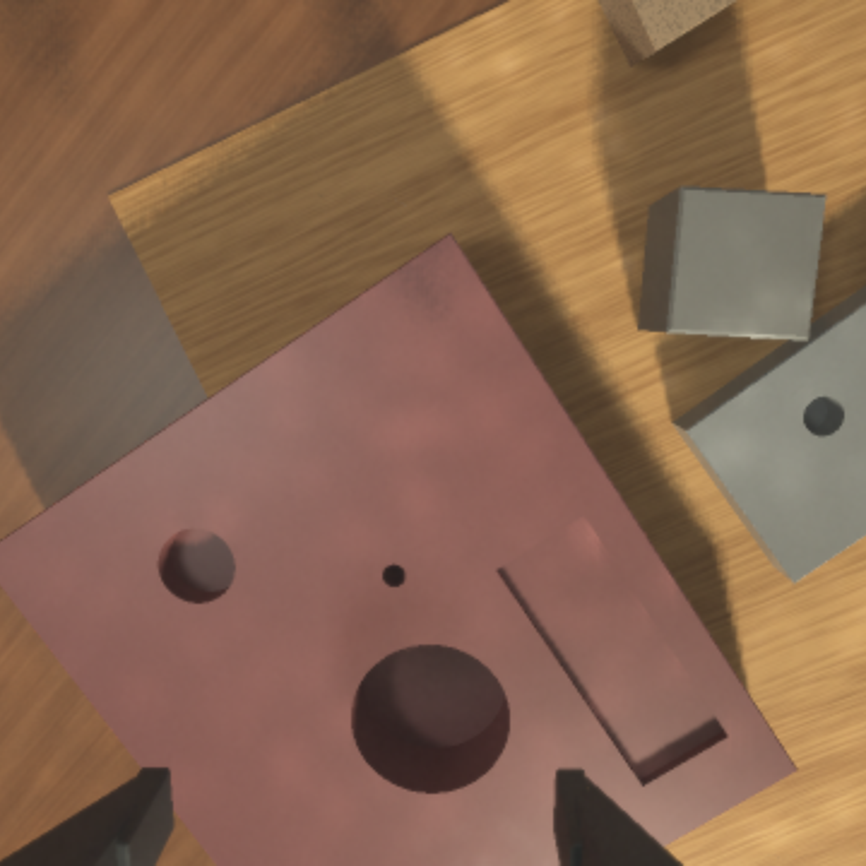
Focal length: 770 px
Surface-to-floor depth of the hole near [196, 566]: 1.0 centimeters
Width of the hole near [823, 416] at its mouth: 1.2 centimeters
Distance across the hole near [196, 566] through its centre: 2.3 centimeters
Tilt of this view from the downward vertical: 9 degrees
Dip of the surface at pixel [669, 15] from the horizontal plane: 9 degrees
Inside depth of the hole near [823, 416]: 1.1 centimeters
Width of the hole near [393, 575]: 0.7 centimeters
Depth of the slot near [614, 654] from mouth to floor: 0.4 centimeters
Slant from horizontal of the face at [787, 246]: 0 degrees
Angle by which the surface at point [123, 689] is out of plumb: 90 degrees
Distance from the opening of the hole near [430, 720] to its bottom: 2.5 centimeters
